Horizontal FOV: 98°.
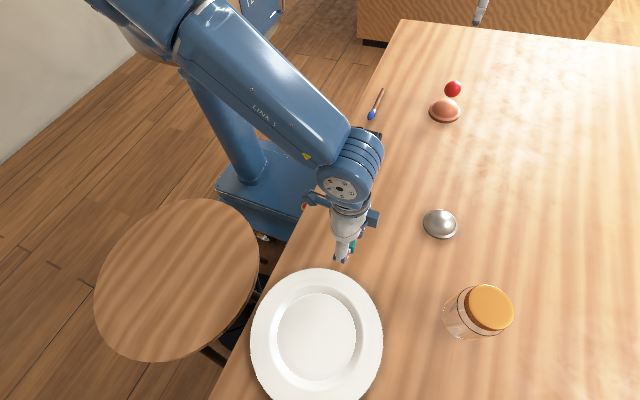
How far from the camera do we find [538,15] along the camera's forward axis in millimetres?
1732

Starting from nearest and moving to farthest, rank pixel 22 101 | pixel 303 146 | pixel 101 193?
1. pixel 303 146
2. pixel 101 193
3. pixel 22 101

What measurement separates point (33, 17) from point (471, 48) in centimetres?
279.8

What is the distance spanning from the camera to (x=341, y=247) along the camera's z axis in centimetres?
45.5

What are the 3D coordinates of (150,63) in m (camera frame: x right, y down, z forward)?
(-1.539, -1.239, 2.514)

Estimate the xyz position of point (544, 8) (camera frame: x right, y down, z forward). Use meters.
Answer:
(1.373, -1.171, 1.694)

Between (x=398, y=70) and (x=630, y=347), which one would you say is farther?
(x=398, y=70)

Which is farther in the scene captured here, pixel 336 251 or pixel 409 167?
pixel 409 167

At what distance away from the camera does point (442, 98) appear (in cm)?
87.5

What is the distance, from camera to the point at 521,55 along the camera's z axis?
0.951 meters

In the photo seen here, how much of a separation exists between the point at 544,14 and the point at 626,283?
191.9 centimetres

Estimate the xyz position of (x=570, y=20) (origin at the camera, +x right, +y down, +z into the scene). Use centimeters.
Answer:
(153.0, -109.6, 169.1)

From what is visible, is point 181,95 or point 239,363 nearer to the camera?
point 239,363

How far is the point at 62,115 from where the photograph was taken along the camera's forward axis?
87.76 inches

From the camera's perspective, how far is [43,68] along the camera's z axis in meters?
2.053

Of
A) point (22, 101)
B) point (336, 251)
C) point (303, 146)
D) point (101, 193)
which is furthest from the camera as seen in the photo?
point (22, 101)

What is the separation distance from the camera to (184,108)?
214.4cm

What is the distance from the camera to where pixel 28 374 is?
49.68 inches

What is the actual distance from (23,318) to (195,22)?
196.3 cm

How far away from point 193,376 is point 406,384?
3.556 ft

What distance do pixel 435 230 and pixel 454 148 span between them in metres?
0.277

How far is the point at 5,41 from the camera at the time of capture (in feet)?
6.033

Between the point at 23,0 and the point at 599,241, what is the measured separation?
3.221 meters
